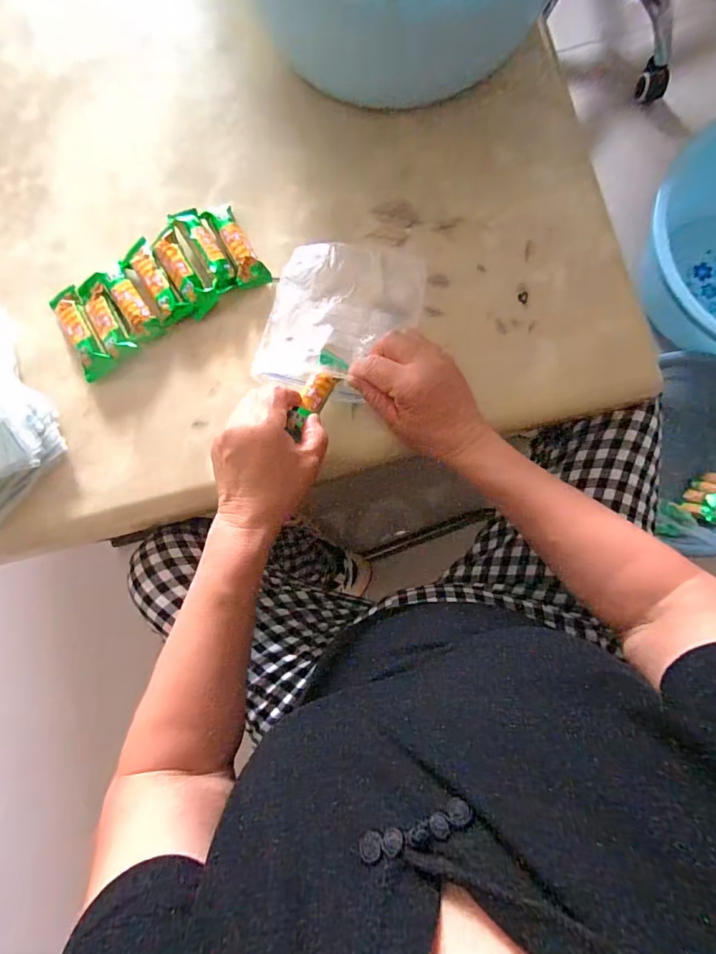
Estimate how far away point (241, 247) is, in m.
0.402
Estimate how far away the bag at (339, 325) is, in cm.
40.1
